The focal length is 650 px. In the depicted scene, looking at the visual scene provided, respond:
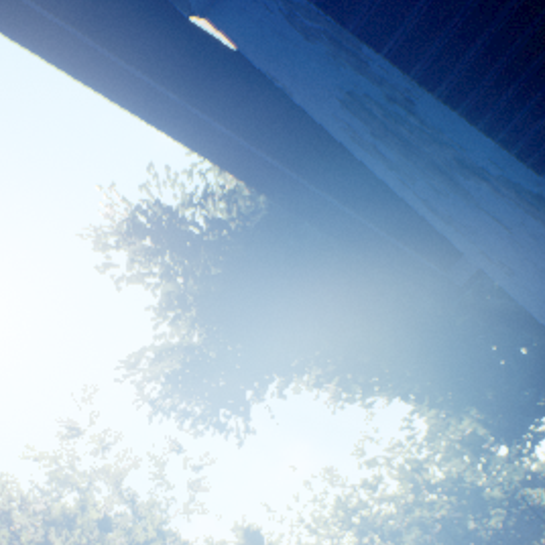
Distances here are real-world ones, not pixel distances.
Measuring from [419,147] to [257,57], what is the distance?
22.6 inches

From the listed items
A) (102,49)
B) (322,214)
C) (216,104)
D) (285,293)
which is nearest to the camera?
(102,49)

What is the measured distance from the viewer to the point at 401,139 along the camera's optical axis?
163cm

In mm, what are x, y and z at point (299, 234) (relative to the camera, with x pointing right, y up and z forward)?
(879, 1260, 27881)

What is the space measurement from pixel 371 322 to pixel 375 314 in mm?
572

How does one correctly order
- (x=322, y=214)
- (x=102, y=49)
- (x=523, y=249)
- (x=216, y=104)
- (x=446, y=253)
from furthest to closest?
(x=446, y=253) → (x=322, y=214) → (x=216, y=104) → (x=102, y=49) → (x=523, y=249)

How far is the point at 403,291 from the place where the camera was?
26762 millimetres

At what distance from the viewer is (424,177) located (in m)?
1.58

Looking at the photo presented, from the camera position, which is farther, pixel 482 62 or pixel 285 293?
pixel 285 293

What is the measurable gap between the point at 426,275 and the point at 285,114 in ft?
4.80

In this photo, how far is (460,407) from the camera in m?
33.2

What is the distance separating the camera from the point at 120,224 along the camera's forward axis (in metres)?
31.0

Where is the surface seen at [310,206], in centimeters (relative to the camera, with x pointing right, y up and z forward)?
(18, 33, 393)

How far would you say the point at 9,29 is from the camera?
3.05 m

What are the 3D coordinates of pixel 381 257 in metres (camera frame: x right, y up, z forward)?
(0.65, 0.05, 4.46)

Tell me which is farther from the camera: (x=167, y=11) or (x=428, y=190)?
(x=167, y=11)

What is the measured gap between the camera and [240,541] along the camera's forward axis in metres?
49.4

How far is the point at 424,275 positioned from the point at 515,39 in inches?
59.7

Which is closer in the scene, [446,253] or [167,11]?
[167,11]

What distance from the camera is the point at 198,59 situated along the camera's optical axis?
3.43 metres

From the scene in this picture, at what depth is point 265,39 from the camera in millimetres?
1919

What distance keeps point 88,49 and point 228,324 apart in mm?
23400

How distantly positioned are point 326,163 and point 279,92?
0.52 metres
